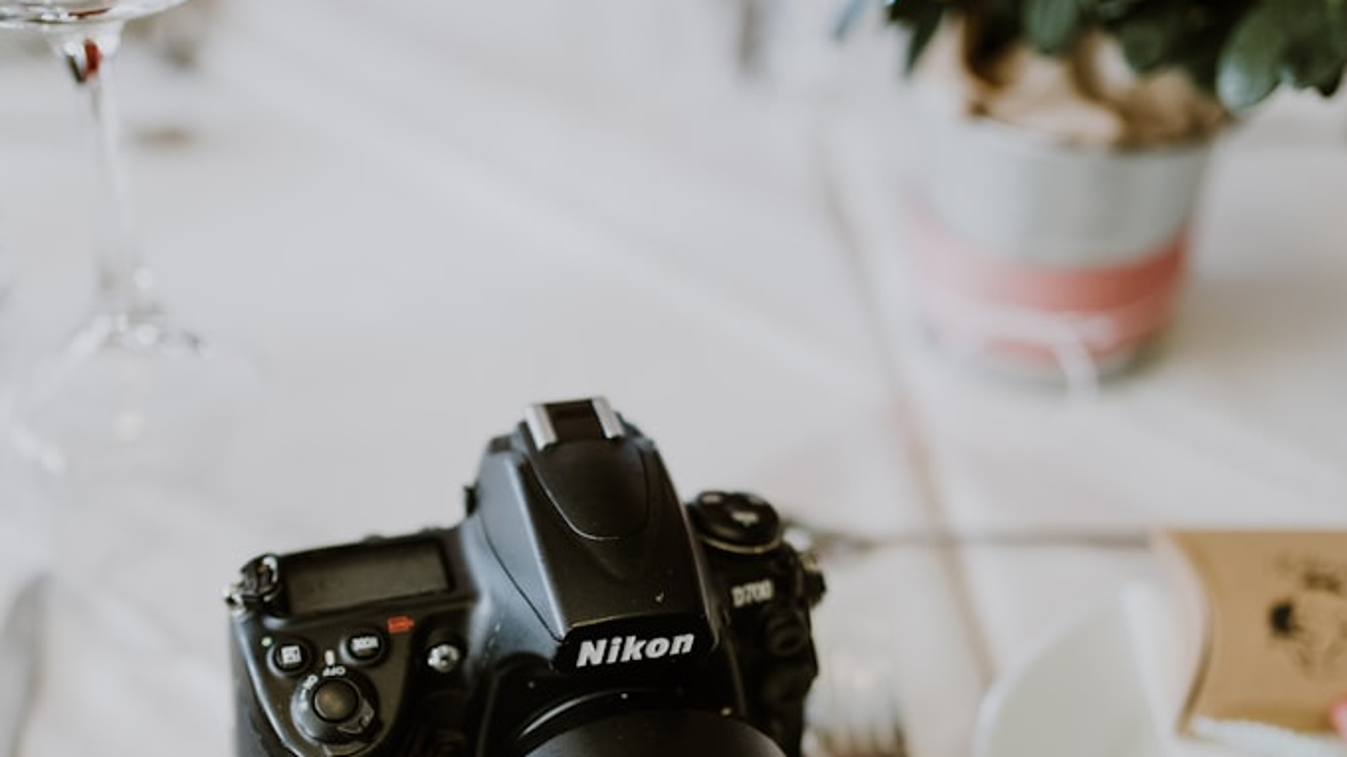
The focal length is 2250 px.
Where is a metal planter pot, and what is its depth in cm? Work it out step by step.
Location: (1050, 244)
Endpoints: (912, 224), (1185, 264)
Size in pixels = √((1185 - 912)² + (264 - 224)²) = 276 px
True size ≈ 9.3 cm
Depth = focal length · true size / size in pixels = 2250 · 9.3 / 276 = 75.8 cm
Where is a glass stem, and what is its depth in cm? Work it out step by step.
Location: (109, 183)
Endpoints: (90, 28), (129, 325)
Size in pixels = √((129 - 90)² + (325 - 28)²) = 300 px
True size ≈ 9.0 cm
Depth = focal length · true size / size in pixels = 2250 · 9.0 / 300 = 67.5 cm
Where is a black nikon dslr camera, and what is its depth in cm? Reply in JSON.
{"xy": [549, 738], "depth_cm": 52.8}
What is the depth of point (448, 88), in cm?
97.4
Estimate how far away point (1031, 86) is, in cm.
72.0
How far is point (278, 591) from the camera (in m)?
0.532
